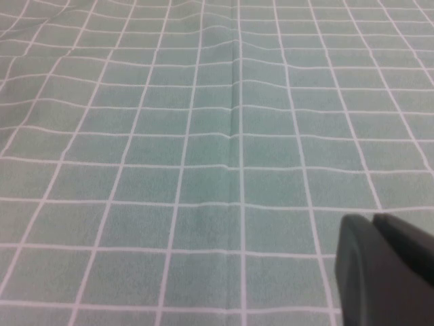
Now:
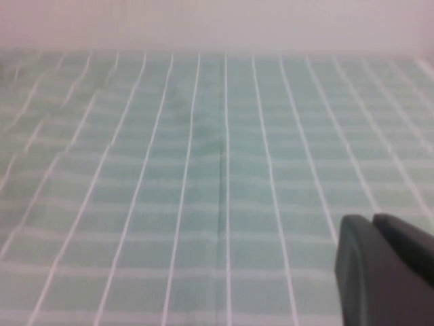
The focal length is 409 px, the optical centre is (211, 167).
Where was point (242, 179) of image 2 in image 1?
[255, 84]
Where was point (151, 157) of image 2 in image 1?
[158, 61]
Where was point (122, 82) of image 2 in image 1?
out of view
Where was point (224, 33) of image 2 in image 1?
out of view
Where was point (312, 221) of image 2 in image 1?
[329, 124]
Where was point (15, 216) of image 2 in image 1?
[18, 116]
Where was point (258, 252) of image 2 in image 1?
[271, 153]
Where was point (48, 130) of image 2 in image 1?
[48, 33]
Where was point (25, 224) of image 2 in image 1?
[28, 124]
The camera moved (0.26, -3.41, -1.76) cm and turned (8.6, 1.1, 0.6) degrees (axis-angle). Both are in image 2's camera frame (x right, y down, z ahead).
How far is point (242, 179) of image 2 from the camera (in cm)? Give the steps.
Same point in image 1: (255, 84)
Lens distortion: small
Without the rotation = (255, 84) rotated by (-8.6, -1.1, -0.6) degrees = (246, 146)
Disparity in y = 146 - 179 = -33 px
Pixels from centre = 146 - 167 = -21 px
Depth = (focal length × move down - pixels from centre × move ahead) / disparity = (409 × (-3.41) - (-21) × (-1.76)) / (-33) = (-1394.69 - 36.96) / (-33) = -1431.65 / (-33) = 43.4 cm
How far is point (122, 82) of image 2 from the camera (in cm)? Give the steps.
Same point in image 1: out of view, so can't triangulate
Estimated depth ≈ 65.5 cm
